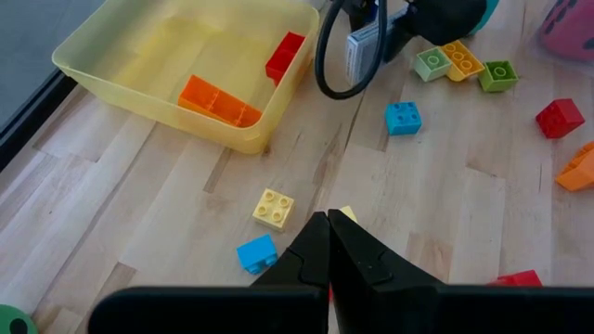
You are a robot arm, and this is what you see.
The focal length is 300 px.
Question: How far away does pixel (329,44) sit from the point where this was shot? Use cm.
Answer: 41.6 centimetres

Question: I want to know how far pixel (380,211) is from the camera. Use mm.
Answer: 312 millimetres

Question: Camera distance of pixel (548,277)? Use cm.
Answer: 28.1 centimetres

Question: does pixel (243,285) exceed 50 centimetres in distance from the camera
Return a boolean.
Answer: False

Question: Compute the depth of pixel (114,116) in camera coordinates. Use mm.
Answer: 369 millimetres

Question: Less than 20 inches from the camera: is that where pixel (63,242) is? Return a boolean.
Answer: True

